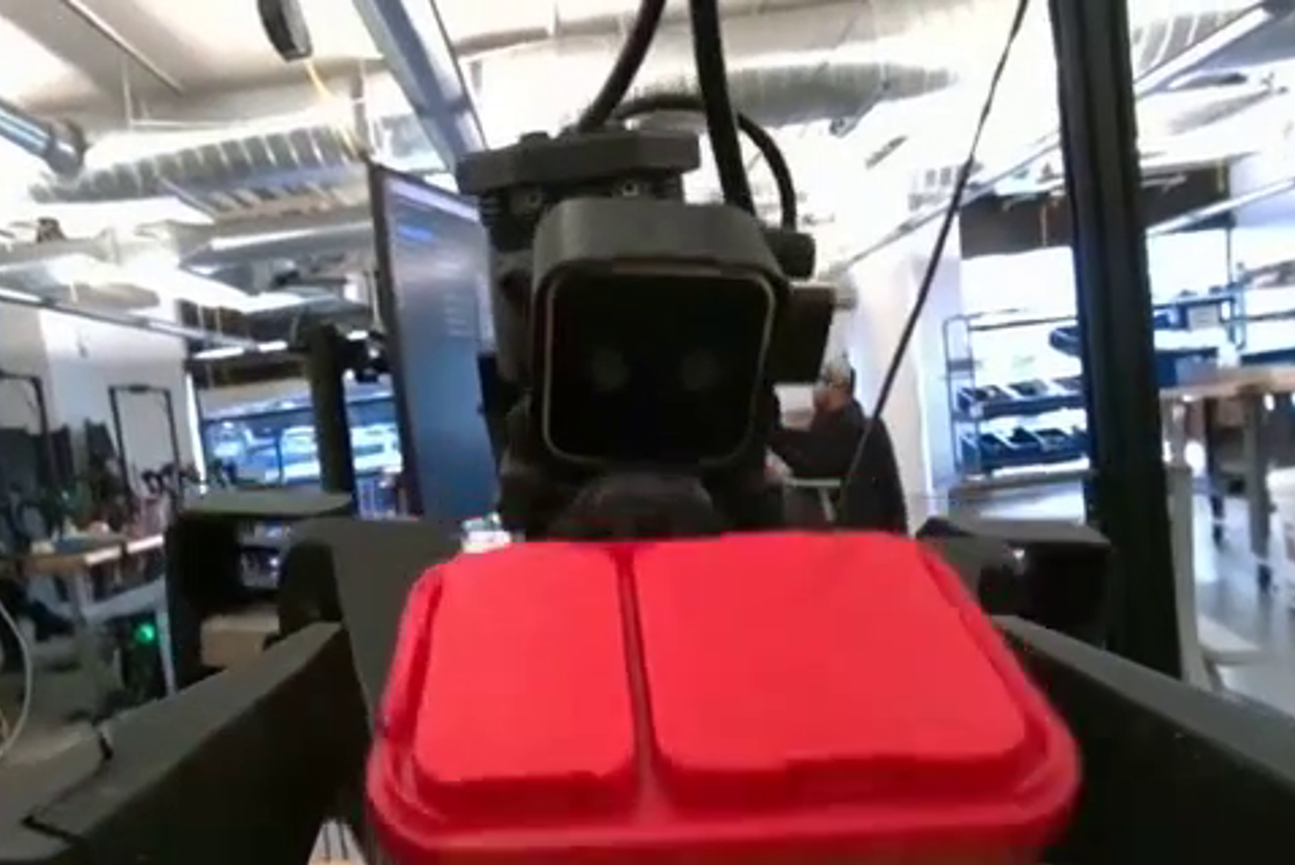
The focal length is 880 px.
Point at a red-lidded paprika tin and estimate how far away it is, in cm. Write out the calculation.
Location: (722, 760)
Opposite edges: (375, 755), (1074, 755)
Span in pixels = 1074 − 375 = 699 px
Actual span ≈ 6.2 cm
Distance = focal length × actual span ÷ span in pixels = 880 × 6.2 ÷ 699 = 7.8 cm
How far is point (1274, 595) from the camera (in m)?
3.97
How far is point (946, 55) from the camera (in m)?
4.24
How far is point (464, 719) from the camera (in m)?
0.08
